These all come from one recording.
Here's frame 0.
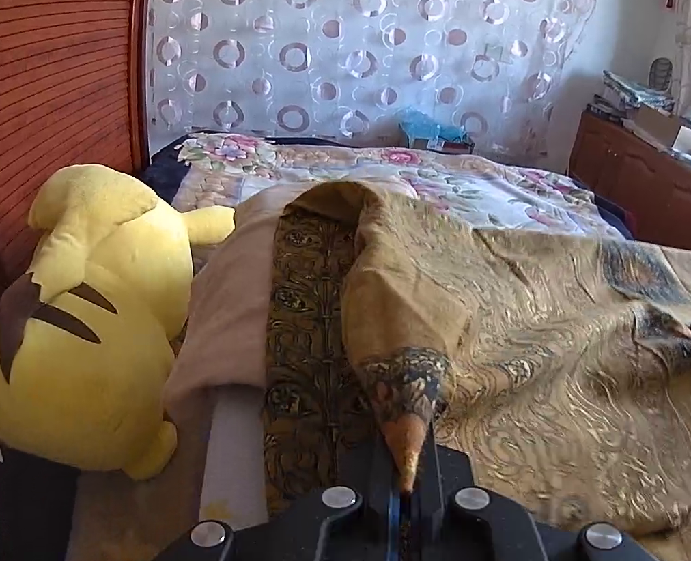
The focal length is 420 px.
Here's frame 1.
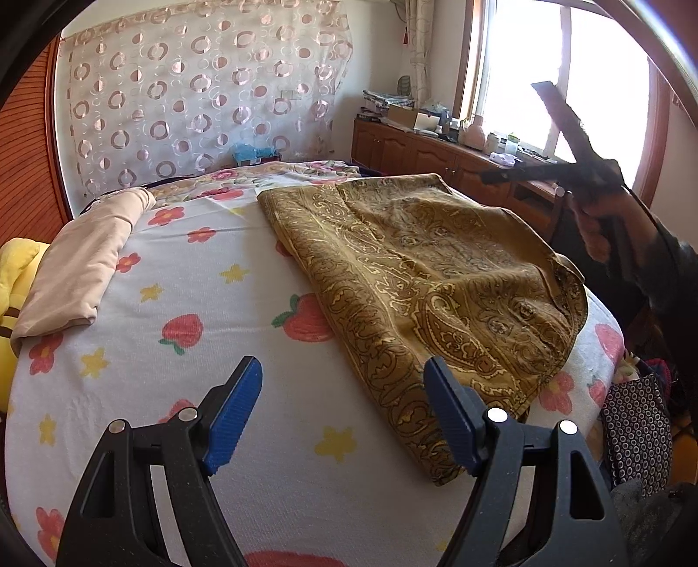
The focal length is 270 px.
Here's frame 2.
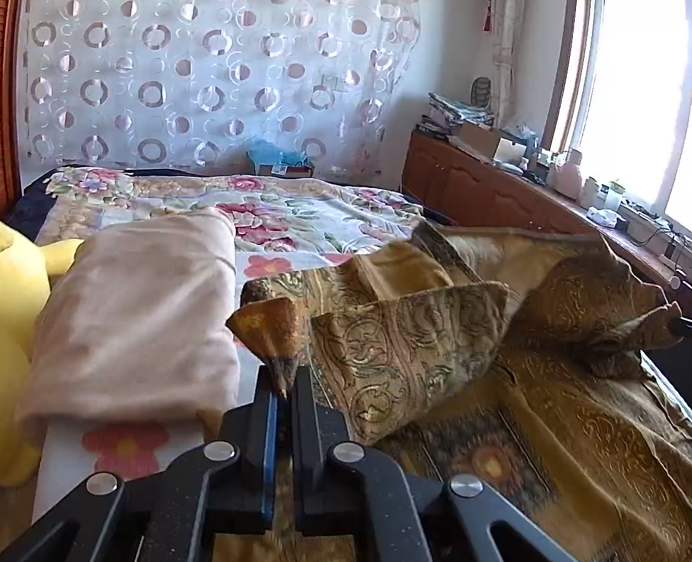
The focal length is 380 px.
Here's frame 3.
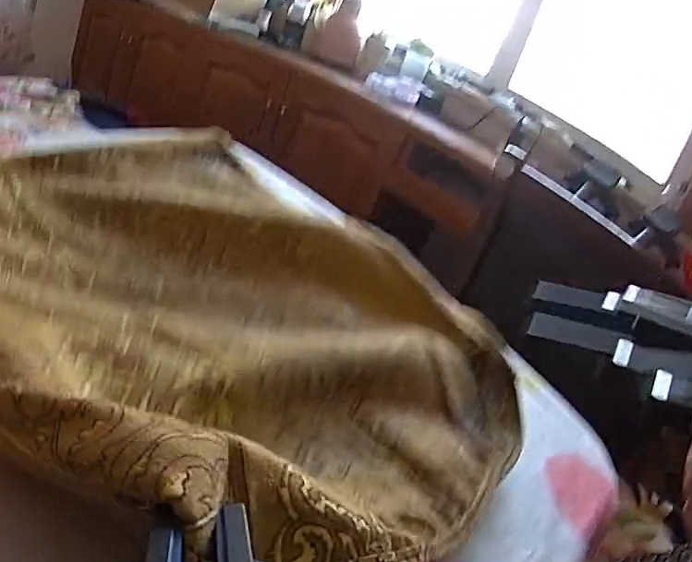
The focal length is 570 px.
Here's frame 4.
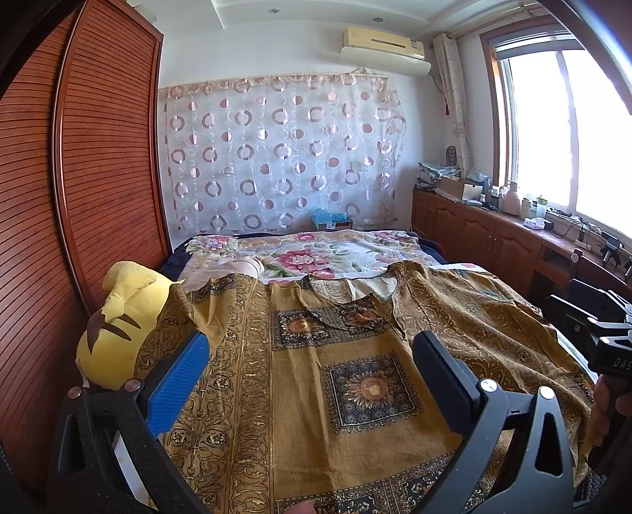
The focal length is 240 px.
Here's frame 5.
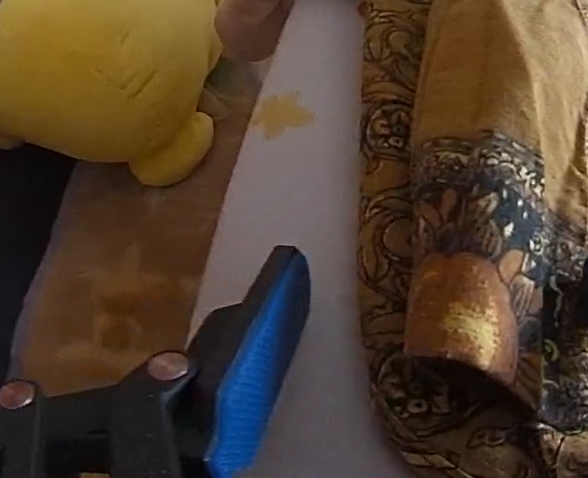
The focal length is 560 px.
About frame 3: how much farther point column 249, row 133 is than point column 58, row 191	51.9 in
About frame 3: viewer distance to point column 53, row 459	5.2 in
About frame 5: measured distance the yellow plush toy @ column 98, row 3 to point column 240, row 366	13.3 in
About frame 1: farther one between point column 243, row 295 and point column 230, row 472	point column 243, row 295
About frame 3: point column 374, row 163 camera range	55.5 in
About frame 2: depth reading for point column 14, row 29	22.5 in
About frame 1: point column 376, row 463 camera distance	4.5 in
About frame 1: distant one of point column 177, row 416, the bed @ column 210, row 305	the bed @ column 210, row 305
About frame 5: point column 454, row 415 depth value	4.2 in
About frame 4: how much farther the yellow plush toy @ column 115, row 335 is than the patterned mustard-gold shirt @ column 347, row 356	4.1 in
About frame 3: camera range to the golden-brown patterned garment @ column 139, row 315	9.2 in
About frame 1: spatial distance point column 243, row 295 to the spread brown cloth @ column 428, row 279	5.6 in
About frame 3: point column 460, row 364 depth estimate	11.2 in
